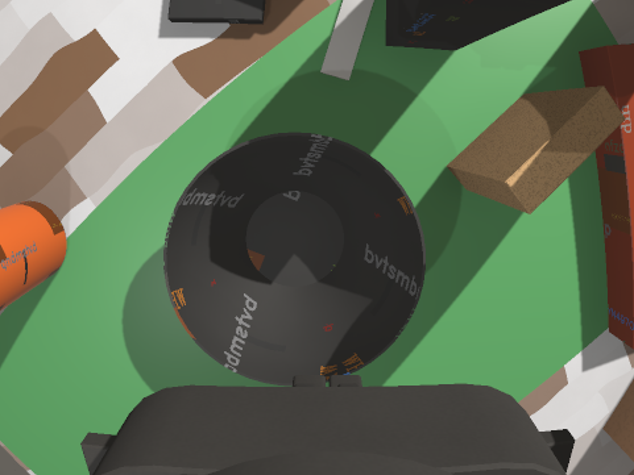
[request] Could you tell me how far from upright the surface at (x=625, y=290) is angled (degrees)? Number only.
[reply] 0
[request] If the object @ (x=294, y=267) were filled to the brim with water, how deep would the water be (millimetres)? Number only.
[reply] 78
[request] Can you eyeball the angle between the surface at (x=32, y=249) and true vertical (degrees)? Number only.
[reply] 0
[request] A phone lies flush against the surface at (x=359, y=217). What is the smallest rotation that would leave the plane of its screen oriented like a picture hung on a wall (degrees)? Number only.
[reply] 34
